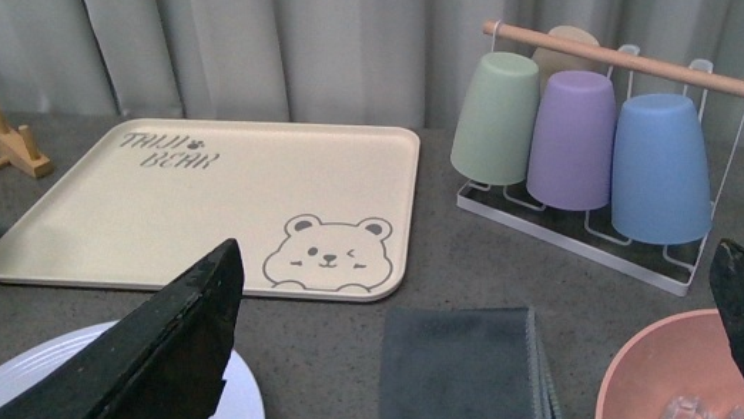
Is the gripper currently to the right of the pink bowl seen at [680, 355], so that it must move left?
no

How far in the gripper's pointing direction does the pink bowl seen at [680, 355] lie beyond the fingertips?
~15.8 cm

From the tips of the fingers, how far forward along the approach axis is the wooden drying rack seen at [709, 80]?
~34.2 cm

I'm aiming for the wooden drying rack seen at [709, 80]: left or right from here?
right

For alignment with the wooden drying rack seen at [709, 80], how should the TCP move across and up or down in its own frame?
22.6 cm to the right and 12.8 cm down

